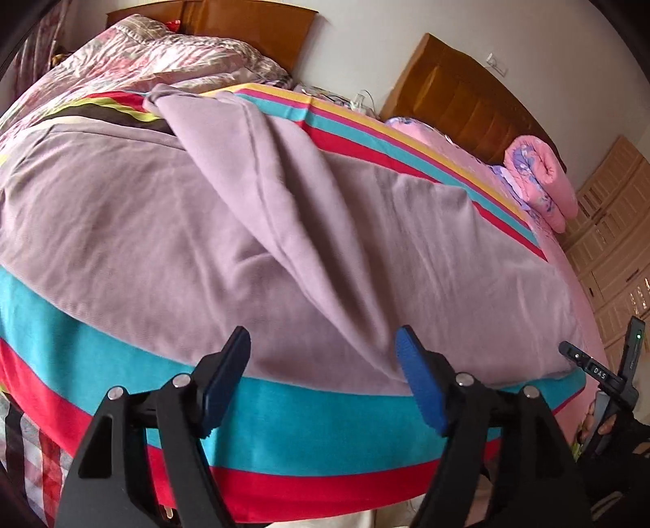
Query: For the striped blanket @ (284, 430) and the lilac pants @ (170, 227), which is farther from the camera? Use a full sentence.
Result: Out of the striped blanket @ (284, 430) and the lilac pants @ (170, 227), the one further from the camera is the lilac pants.
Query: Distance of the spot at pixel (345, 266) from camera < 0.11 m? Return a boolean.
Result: False
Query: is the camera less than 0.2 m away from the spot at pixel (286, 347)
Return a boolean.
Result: True
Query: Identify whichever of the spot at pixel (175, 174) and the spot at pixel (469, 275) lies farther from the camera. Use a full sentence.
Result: Of the spot at pixel (175, 174) and the spot at pixel (469, 275), the one sitting further away is the spot at pixel (469, 275).
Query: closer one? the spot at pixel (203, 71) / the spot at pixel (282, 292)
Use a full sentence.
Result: Between the spot at pixel (282, 292) and the spot at pixel (203, 71), the nearer to the camera turns out to be the spot at pixel (282, 292).
